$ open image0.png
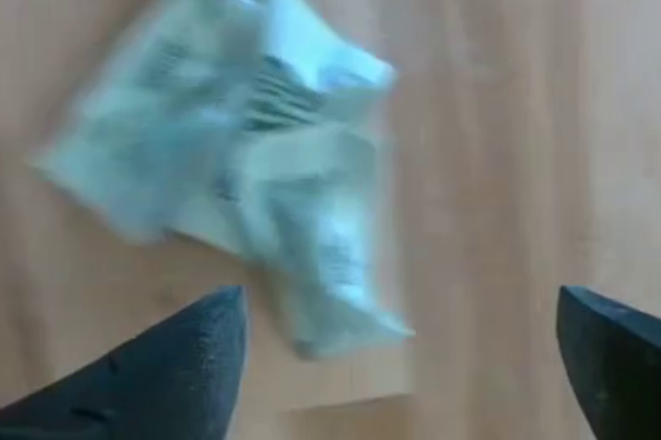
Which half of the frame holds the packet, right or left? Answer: left
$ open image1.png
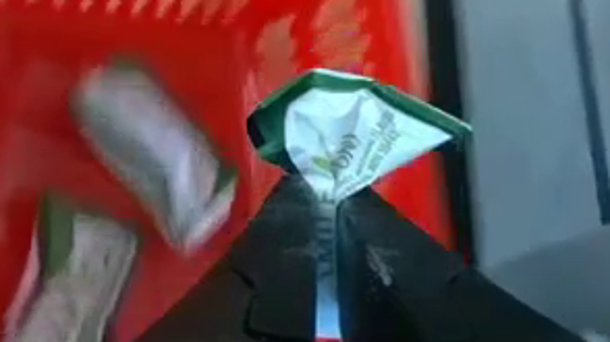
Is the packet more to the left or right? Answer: left
